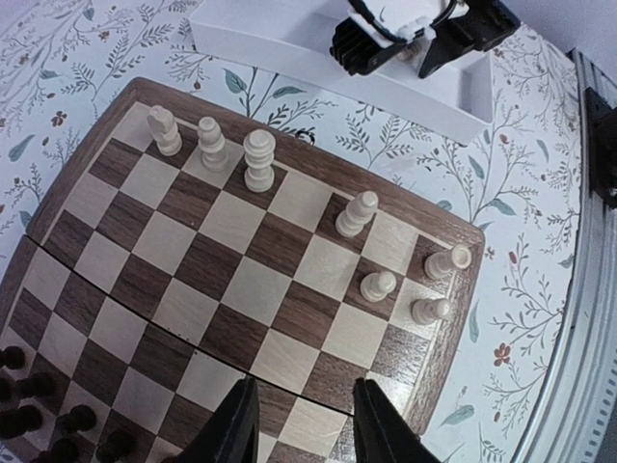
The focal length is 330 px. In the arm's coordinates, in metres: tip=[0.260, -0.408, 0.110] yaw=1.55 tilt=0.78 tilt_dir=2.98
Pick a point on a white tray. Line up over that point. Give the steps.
White tray: pixel (268, 43)
Spot straight below the gripper: (287, 368)
Error right in the image ≈ -0.021 m
Error up in the image ≈ 0.224 m
Image right, in the arm's axes = (cos(yaw), sin(yaw)) = (cos(1.55), sin(1.55)) = (0.021, 1.000)
Image up, in the arm's axes = (-sin(yaw), cos(yaw)) = (-1.000, 0.021)
Move = error right × image right + error up × image up = -0.021 × (0.021, 1.000) + 0.224 × (-1.000, 0.021) = (-0.224, -0.016) m
New position = tip + move = (0.260, -0.408) + (-0.224, -0.016) = (0.036, -0.424) m
Length of the move = √((-0.224)² + (-0.016)²) = 0.225 m
Already lined up (within 0.02 m)? 0.225 ≥ 0.02, so no
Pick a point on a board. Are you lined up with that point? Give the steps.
Board: pixel (245, 275)
Spot straight below the gripper: (287, 368)
Error right in the image ≈ -0.024 m
Error up in the image ≈ 0.051 m
Image right, in the arm's axes = (cos(yaw), sin(yaw)) = (cos(1.55), sin(1.55)) = (0.021, 1.000)
Image up, in the arm's axes = (-sin(yaw), cos(yaw)) = (-1.000, 0.021)
Move = error right × image right + error up × image up = -0.024 × (0.021, 1.000) + 0.051 × (-1.000, 0.021) = (-0.052, -0.023) m
New position = tip + move = (0.260, -0.408) + (-0.052, -0.023) = (0.208, -0.431) m
Length of the move = √((-0.052)² + (-0.023)²) = 0.057 m
Lined up (within 0.02 m)? 0.057 ≥ 0.02, so no
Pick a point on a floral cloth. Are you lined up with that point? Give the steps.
Floral cloth: pixel (71, 52)
Spot straight below the gripper: (287, 368)
Error right in the image ≈ -0.228 m
Error up in the image ≈ 0.264 m
Image right, in the arm's axes = (cos(yaw), sin(yaw)) = (cos(1.55), sin(1.55)) = (0.021, 1.000)
Image up, in the arm's axes = (-sin(yaw), cos(yaw)) = (-1.000, 0.021)
Move = error right × image right + error up × image up = -0.228 × (0.021, 1.000) + 0.264 × (-1.000, 0.021) = (-0.269, -0.222) m
New position = tip + move = (0.260, -0.408) + (-0.269, -0.222) = (-0.009, -0.630) m
Length of the move = √((-0.269)² + (-0.222)²) = 0.349 m
Lined up (within 0.02 m)? 0.349 ≥ 0.02, so no
